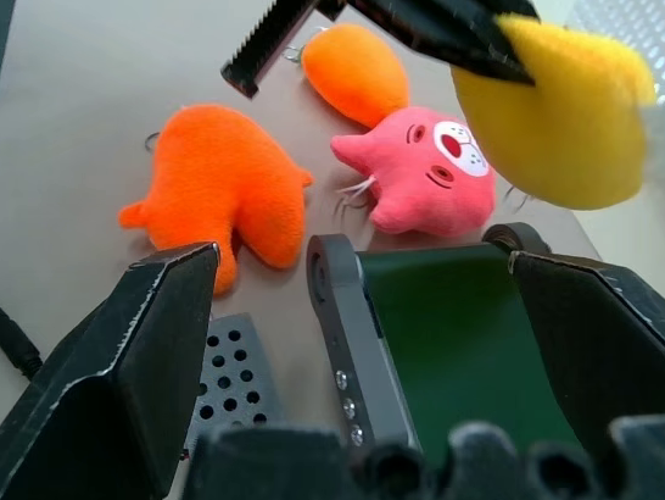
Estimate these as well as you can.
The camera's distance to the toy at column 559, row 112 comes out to 157 millimeters.
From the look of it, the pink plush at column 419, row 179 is 283 millimeters from the camera.
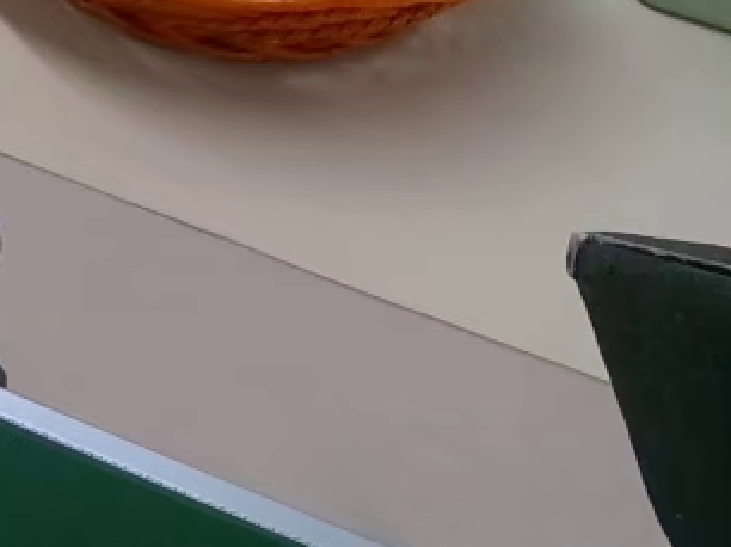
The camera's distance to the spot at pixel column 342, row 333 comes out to 275 millimeters.
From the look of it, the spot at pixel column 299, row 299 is 279 millimeters from the camera.
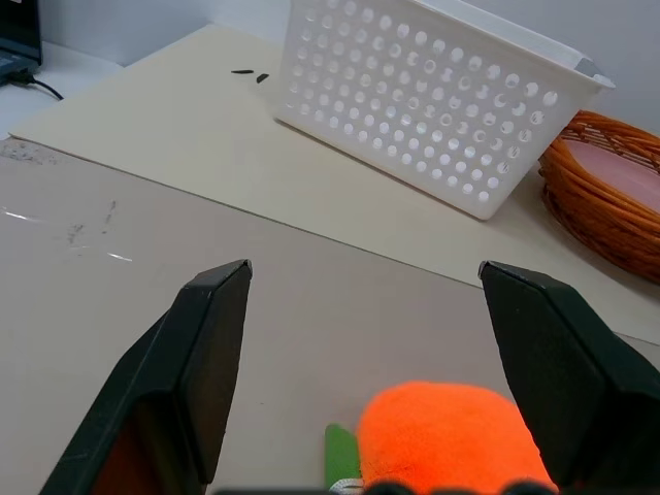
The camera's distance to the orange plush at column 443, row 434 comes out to 140 millimeters.
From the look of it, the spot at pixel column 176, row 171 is 284 millimeters from the camera.
